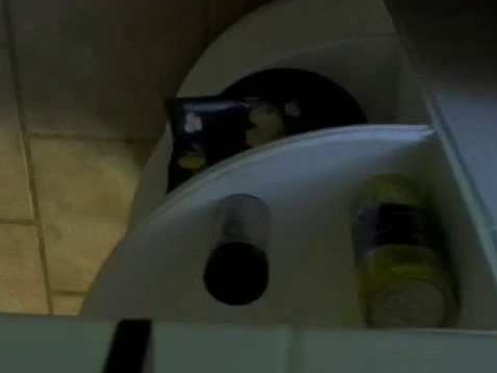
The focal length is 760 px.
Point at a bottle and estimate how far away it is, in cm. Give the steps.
Location: (409, 295)
Edges: (356, 259), (445, 246)
Apparent size = √((445 - 356)² + (259 - 246)²) = 90 px
True size ≈ 5.5 cm
Distance = focal length · true size / apparent size = 760 · 5.5 / 90 = 46.4 cm
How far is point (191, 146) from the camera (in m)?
0.752
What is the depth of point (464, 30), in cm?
77.5
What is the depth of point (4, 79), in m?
1.199
